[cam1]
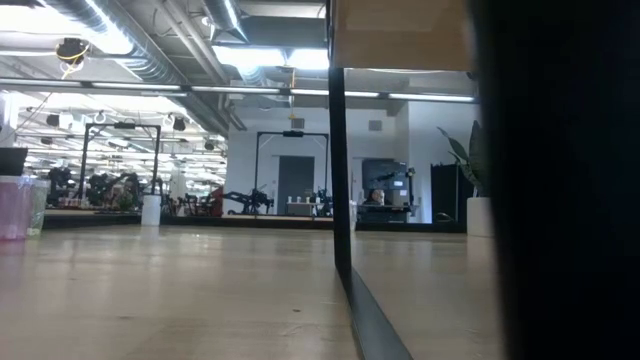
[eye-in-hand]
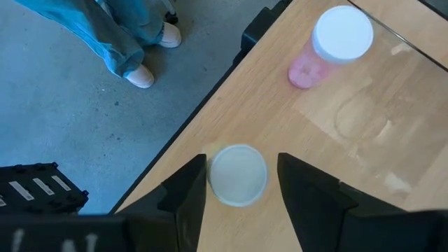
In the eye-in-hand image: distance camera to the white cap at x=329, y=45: 99mm
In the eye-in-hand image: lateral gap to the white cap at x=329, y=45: right: 37mm
